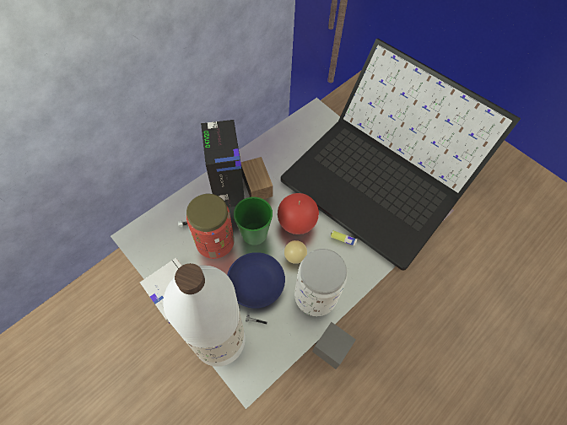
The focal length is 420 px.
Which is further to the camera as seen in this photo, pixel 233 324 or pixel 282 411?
pixel 282 411

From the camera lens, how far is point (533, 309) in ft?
2.51

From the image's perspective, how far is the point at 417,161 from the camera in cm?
88.1

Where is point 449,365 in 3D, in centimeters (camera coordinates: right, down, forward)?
(28.3, 26.1, 71.5)

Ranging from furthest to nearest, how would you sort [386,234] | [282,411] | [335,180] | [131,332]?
[335,180], [386,234], [131,332], [282,411]

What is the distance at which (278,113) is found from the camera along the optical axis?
61.18 inches

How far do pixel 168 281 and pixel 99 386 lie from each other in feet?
0.64

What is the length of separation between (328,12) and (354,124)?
5.146 ft

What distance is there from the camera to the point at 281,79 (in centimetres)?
142.1

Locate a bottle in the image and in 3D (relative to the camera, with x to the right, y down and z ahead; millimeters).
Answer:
(206, 313), at (-88, 115, 484)

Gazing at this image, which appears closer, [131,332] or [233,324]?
[233,324]

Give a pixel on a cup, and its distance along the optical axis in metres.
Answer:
[253,219], 0.820 metres

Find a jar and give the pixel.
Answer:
(320, 282)

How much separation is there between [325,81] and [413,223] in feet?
4.35

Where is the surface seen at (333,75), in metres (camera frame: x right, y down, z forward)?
(0.233, -0.636, 1.950)

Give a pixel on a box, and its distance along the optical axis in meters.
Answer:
(223, 161), 0.714 meters

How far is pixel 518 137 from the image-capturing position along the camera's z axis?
6.100 ft

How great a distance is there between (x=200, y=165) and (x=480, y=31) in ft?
5.64

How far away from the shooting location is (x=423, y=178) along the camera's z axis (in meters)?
0.88

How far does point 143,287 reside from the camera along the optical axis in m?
0.74

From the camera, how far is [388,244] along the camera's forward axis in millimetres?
806
